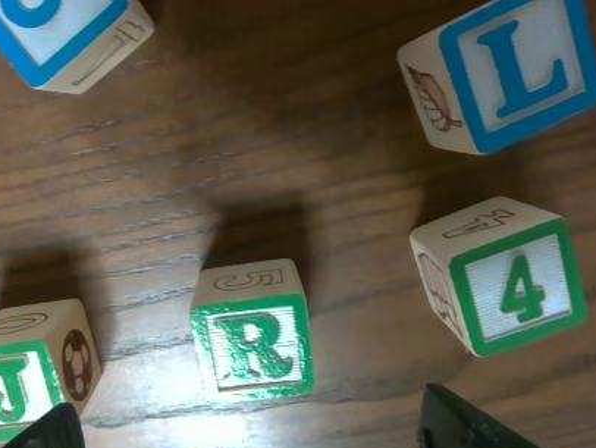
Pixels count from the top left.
Looking at the picture, what's the actual width of the green-faced block at column 250, row 318?
Answer:
Looks like 3.0 cm.
